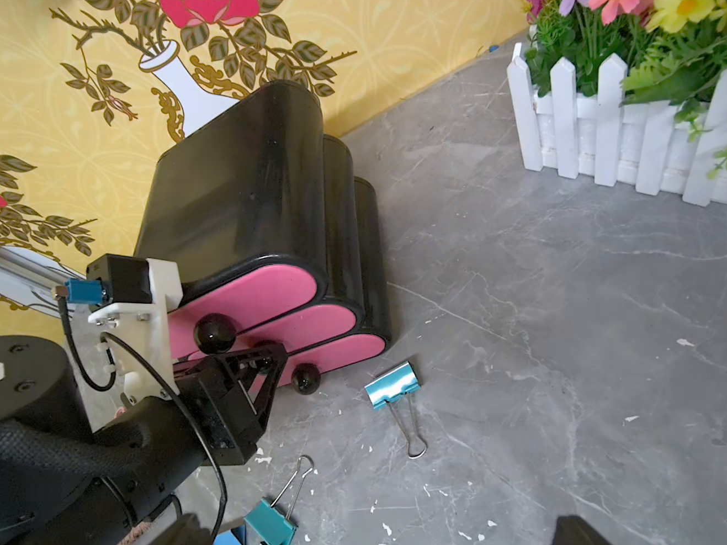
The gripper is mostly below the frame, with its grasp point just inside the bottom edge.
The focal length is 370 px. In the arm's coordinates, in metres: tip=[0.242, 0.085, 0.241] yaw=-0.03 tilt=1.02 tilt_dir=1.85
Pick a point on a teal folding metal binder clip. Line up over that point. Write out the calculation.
Teal folding metal binder clip: at (392, 387)
Going straight down, the gripper lands at: (514, 533)
Gap right in the image: about -0.091 m
Gap up in the image: about 0.116 m
Image right, in the arm's axes = (cos(yaw), sin(yaw)) = (cos(-0.03), sin(-0.03)) = (1.000, -0.030)
Image up, in the arm's axes = (-sin(yaw), cos(yaw)) = (0.030, 1.000)
Move = gap right * image right + gap up * image up = -0.091 * (1.000, -0.030) + 0.116 * (0.030, 1.000) = (-0.088, 0.119) m
Goal = tip + move = (0.242, 0.085) + (-0.088, 0.119) = (0.154, 0.204) m
Distance to move = sqrt((-0.088)^2 + 0.119^2) = 0.148 m
Already lined up (within 0.02 m)? 0.148 >= 0.02, so no
